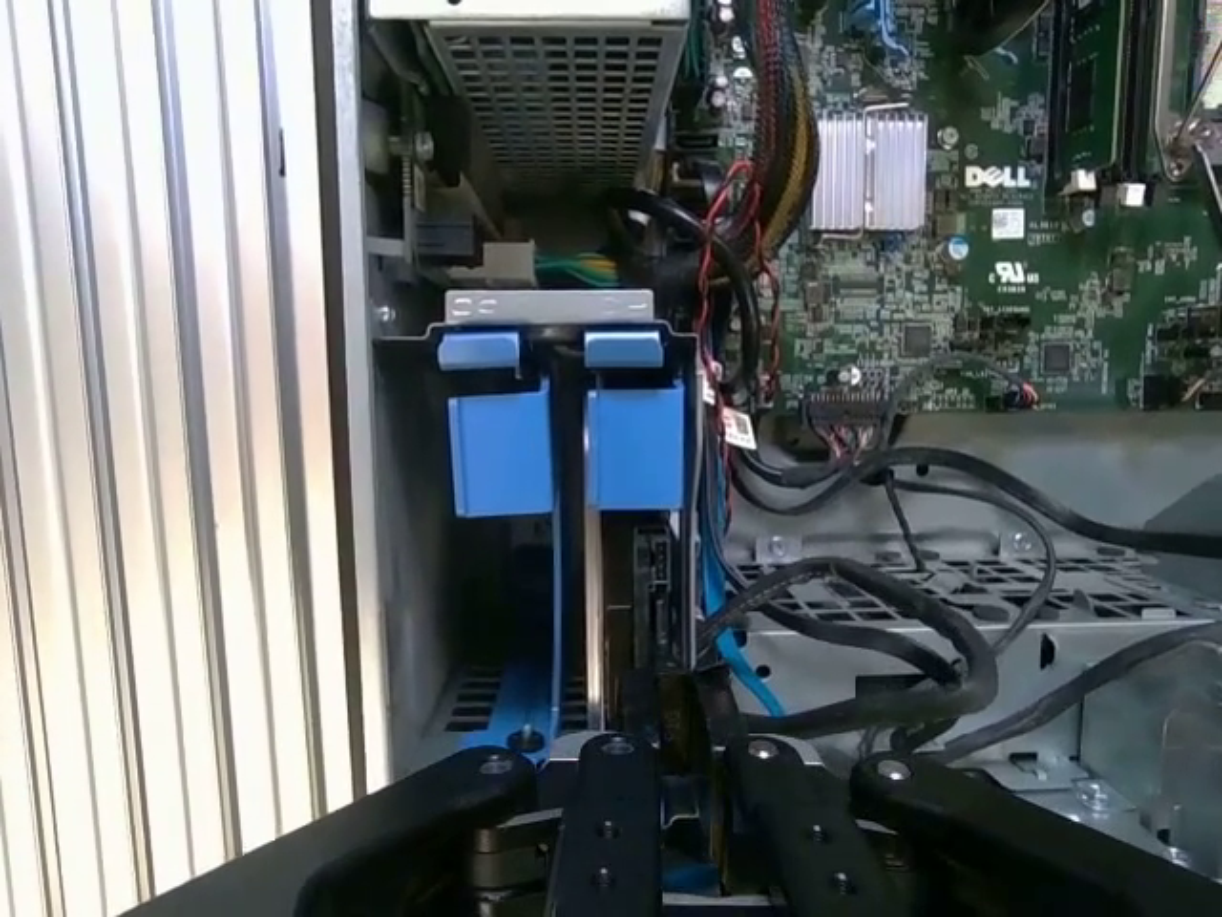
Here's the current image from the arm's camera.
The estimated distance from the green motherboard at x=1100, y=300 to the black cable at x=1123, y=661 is 0.162 m.
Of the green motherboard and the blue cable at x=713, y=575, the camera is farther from the green motherboard.
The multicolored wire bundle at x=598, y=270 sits 0.232 m from the camera.
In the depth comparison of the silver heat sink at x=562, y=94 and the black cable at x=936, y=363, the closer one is the silver heat sink.
